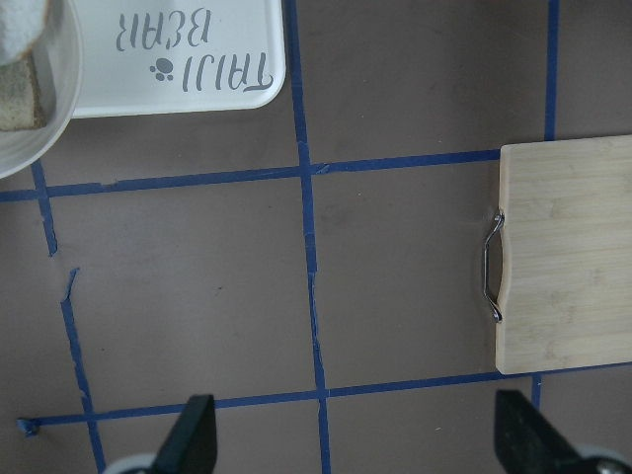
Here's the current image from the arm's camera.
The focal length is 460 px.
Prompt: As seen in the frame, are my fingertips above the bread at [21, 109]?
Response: No.

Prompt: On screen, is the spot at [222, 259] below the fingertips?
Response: No.

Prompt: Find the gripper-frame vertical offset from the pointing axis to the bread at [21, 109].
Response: The up/down move of the end effector in its own frame that lines it up with the bread at [21, 109] is 133 mm up.

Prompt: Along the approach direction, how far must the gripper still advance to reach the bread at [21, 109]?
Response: To be level with the bread at [21, 109], the gripper must still advance 201 mm.

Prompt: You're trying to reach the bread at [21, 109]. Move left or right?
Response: Relative to the gripper, the bread at [21, 109] is on the left.

